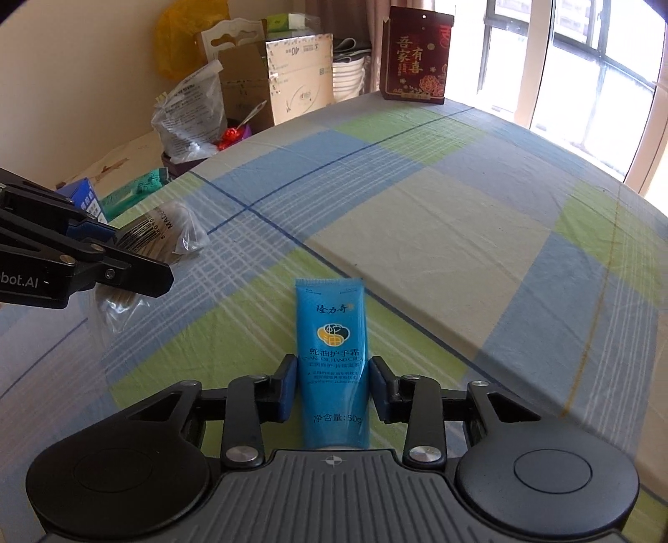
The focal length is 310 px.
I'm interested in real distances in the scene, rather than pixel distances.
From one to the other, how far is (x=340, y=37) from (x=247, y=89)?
2.791 ft

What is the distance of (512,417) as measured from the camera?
0.228 feet

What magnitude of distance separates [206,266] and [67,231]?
4.44 inches

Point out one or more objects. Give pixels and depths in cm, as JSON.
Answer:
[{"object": "checked tablecloth", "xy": [418, 217], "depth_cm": 24.6}, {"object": "blue hand cream tube", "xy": [332, 355], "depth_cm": 14.1}, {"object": "red gift box", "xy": [418, 59], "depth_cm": 37.8}]

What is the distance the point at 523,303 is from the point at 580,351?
5.6 cm

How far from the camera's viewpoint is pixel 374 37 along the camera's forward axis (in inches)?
42.78

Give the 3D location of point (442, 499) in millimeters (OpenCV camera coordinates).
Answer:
(19, 36, 42)

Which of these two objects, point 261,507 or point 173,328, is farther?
point 173,328

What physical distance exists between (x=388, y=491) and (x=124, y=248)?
159 millimetres

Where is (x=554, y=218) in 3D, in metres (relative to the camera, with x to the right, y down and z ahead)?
(0.220, -0.070, 0.249)

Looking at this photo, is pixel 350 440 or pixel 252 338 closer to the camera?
pixel 350 440

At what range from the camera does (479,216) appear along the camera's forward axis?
248 millimetres

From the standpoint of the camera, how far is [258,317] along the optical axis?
0.623 ft

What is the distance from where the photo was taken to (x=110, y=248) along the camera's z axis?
0.374 ft

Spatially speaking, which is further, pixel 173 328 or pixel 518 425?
pixel 173 328

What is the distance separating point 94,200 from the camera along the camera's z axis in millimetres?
388

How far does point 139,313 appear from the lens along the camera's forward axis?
0.192m

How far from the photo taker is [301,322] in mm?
156
